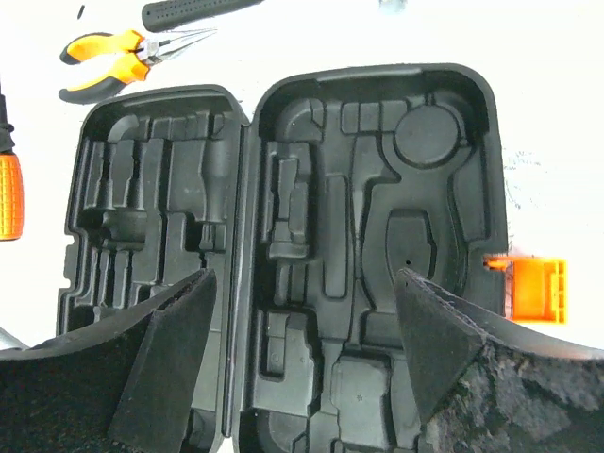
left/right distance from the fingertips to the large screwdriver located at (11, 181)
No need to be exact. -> 21 centimetres to the left
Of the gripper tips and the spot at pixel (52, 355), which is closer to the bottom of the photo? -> the spot at pixel (52, 355)
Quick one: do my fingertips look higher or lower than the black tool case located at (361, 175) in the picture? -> lower
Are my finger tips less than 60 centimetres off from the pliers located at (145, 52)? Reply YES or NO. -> YES
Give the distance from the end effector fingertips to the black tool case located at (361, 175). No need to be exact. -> 10 centimetres
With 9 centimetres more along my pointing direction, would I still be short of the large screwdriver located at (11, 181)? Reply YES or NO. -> YES
